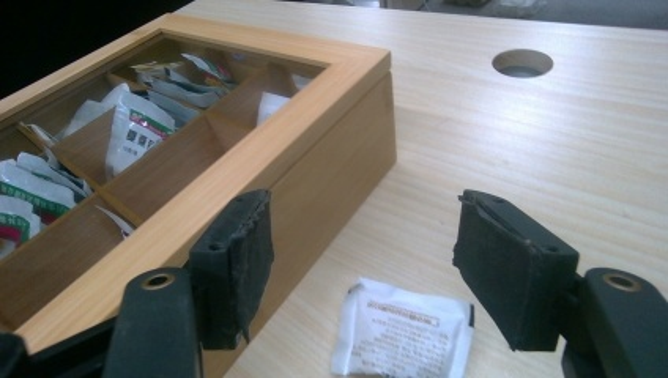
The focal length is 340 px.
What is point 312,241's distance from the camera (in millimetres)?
197

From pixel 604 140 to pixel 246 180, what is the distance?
242 millimetres

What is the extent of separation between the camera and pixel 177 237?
126mm

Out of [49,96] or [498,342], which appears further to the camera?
[49,96]

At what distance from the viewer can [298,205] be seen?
0.172m

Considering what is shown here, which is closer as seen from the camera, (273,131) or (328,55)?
(273,131)

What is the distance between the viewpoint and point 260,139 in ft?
0.521

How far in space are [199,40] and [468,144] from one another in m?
0.221

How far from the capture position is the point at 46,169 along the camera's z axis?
7.45 inches

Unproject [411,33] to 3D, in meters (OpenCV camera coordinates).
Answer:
(0.086, -0.170, 0.375)

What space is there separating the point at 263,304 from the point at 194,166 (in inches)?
3.63

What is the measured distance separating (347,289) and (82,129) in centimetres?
19.2

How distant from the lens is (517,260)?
0.240 feet

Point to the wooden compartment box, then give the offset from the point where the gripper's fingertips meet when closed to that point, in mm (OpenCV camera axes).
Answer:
[331, 181], offset (-10, -10, 78)

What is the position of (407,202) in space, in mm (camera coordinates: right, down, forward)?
(49, 9, 227)

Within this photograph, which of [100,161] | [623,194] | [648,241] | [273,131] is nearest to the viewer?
[273,131]

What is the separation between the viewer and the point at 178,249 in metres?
0.123

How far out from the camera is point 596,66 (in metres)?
0.286
